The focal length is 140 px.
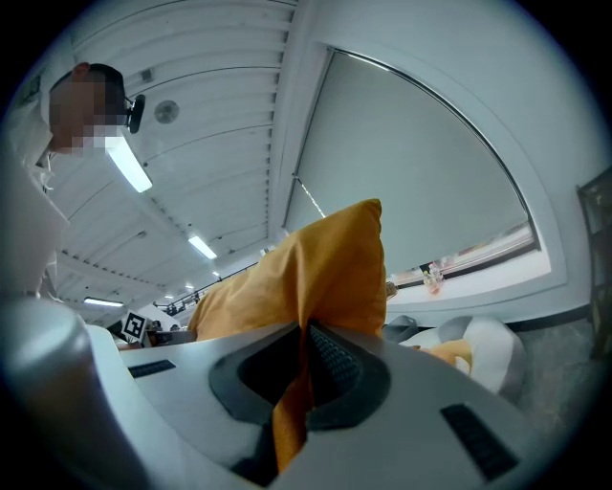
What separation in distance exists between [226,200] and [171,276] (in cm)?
299.9

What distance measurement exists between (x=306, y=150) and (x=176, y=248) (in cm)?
321.7

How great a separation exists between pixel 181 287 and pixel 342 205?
4781 millimetres

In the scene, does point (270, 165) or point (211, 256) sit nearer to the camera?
point (270, 165)

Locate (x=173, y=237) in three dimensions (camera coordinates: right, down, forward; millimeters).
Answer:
(-2582, -233, 2259)

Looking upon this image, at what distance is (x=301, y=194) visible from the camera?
7.794 feet

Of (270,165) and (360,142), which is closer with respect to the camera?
(360,142)

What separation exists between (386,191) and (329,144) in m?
0.85

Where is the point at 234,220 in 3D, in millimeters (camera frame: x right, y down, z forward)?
(-1582, -654, 3036)

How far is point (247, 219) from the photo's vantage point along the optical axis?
328.3 centimetres

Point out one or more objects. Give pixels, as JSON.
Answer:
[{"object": "bin", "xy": [488, 349]}]

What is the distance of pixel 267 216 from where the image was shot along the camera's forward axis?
3.64 meters

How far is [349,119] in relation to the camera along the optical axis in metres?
1.03

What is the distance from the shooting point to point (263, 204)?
3114 millimetres

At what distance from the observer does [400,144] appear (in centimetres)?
81.3

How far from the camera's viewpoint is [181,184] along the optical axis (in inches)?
61.51

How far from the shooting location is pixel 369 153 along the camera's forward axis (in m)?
1.06

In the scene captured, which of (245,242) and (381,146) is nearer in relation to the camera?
(381,146)
